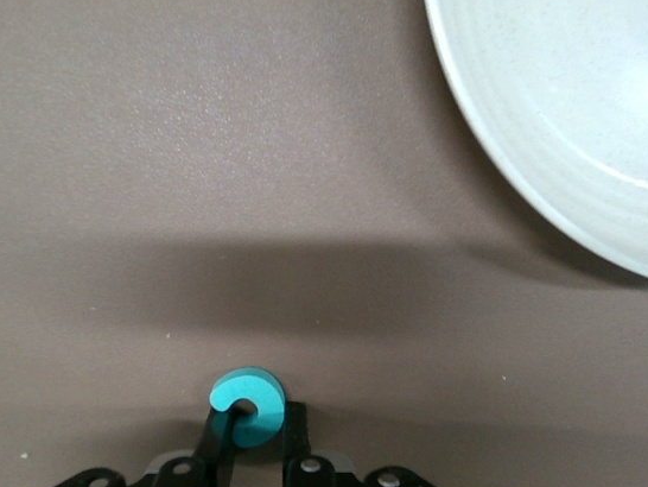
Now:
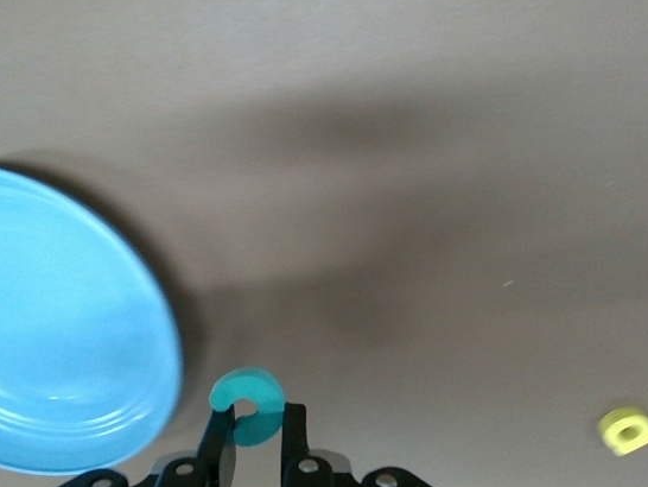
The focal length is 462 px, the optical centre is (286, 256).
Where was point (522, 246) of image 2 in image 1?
[48, 410]
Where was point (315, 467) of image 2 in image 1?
on the gripper
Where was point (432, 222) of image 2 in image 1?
out of view
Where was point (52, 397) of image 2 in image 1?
out of view
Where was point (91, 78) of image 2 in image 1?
out of view
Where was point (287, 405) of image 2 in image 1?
on the gripper
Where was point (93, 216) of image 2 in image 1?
out of view
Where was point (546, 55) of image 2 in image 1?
[83, 148]
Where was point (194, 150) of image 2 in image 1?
out of view
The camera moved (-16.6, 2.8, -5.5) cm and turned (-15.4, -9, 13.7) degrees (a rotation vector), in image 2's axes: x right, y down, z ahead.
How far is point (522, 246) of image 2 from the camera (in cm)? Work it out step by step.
In image 1: (48, 410)
Lens distortion: small
Corrected for the turn = (48, 410) rotated by (15.4, 9, -13.7) degrees = (168, 314)
Parallax in x = 168 - 522 = -354 px
Pixels from centre = 168 - 286 = -118 px
Depth = (focal length · move right - pixels from centre · move ahead) / parallax = (462 · (-16.6) - (-118) · (-5.5)) / (-354) = (-7669.2 - 649) / (-354) = -8318.2 / (-354) = 23.5 cm
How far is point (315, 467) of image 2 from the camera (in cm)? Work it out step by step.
In image 1: it moves with the camera, so can't triangulate
Depth ≈ 11.7 cm
